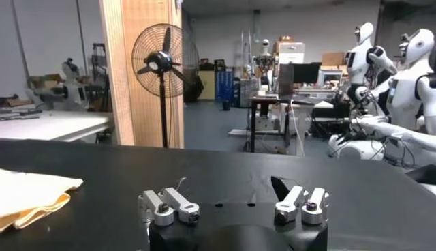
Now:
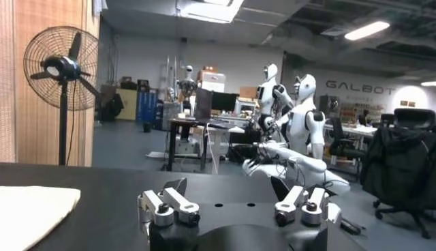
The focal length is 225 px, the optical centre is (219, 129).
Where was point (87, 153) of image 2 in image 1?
[180, 132]
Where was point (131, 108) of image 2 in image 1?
[210, 88]
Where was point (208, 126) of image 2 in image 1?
[292, 103]
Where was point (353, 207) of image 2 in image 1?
out of view
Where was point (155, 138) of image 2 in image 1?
[235, 116]
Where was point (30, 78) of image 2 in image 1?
[137, 74]
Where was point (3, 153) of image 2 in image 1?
[127, 136]
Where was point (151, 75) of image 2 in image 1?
[226, 54]
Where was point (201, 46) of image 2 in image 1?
[276, 14]
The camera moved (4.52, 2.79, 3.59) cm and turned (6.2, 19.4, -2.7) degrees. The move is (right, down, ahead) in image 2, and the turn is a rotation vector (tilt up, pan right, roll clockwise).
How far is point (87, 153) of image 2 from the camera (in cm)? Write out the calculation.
Match in image 1: (180, 132)
Lens distortion: small
Corrected for the turn = (180, 132) rotated by (-6.2, -19.4, 2.7) degrees = (92, 155)
Shift in x = 92 - 87 = 5 px, too small to triangulate
Depth by eye ≈ 203.8 cm
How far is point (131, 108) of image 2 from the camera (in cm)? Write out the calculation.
Match in image 1: (210, 88)
Lens distortion: small
Corrected for the turn = (210, 88) rotated by (-6.2, -19.4, 2.7) degrees = (132, 109)
Shift in x = 132 - 131 = 1 px, too small to triangulate
Depth by eye ≈ 661.4 cm
